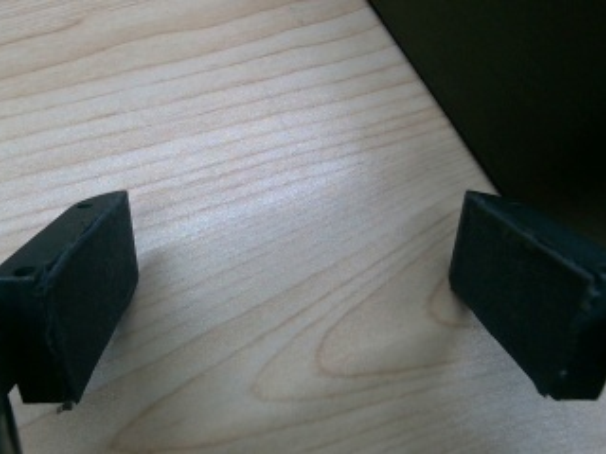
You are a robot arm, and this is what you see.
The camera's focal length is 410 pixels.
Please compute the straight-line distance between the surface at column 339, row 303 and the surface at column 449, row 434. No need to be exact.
The distance is about 4 cm.
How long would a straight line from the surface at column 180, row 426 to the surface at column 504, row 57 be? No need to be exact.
Best guess: 11 cm.
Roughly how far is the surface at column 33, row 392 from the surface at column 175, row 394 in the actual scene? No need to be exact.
approx 3 cm
